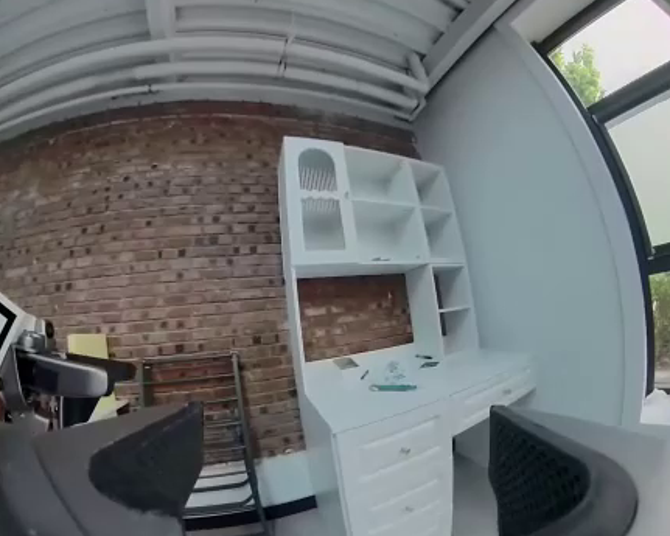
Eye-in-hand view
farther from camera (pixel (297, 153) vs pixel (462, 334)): pixel (462, 334)
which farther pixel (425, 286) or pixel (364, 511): pixel (425, 286)
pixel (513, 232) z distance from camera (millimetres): 1114
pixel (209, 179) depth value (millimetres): 1233
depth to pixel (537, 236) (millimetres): 990
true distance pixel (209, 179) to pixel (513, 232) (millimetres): 1727
